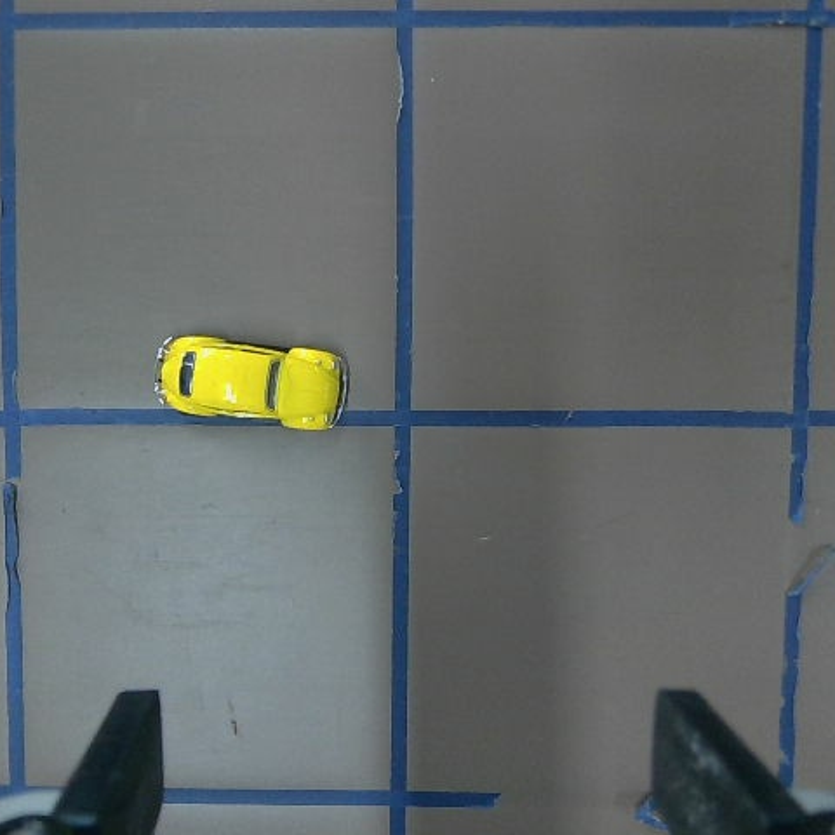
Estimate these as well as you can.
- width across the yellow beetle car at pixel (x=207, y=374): 4.3 centimeters
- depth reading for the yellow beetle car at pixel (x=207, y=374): 45.9 centimeters
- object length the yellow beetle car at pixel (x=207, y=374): 11.3 centimeters
